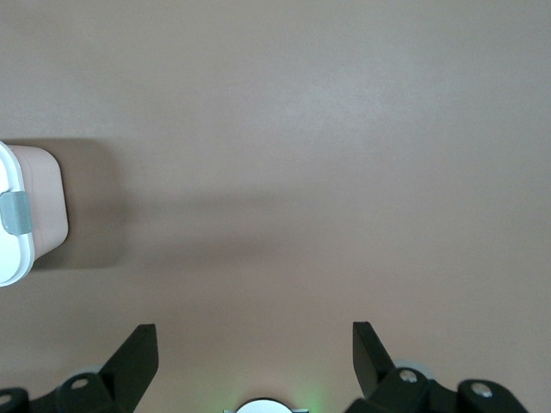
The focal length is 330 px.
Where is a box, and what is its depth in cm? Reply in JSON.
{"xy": [24, 215], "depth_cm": 49.9}
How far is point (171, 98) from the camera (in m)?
0.598
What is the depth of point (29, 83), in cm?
60.0
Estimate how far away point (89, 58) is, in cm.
58.9
